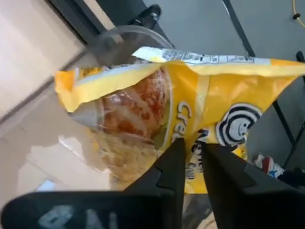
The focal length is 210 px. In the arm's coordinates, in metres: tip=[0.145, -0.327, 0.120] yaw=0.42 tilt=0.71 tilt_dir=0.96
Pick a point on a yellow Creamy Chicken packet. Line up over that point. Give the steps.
Yellow Creamy Chicken packet: at (187, 109)
Going straight down, the gripper lands at: (112, 130)
Error right in the picture ≈ -0.013 m (measured in the arm's xy plane; from this camera angle, the point appears right of the landing spot)
Error up in the picture ≈ 0.021 m
Picture right, in the arm's axes = (cos(yaw), sin(yaw)) = (cos(0.42), sin(0.42)) = (0.913, 0.408)
Picture up, in the arm's axes = (-sin(yaw), cos(yaw)) = (-0.408, 0.913)
Move = error right × picture right + error up × picture up = -0.013 × (0.913, 0.408) + 0.021 × (-0.408, 0.913) = (-0.020, 0.014) m
Goal = tip + move = (0.145, -0.327) + (-0.020, 0.014) = (0.125, -0.313) m
Length of the move = √((-0.020)² + 0.014²) = 0.024 m
Lined up to begin with (within 0.02 m)? 0.024 ≥ 0.02, so no
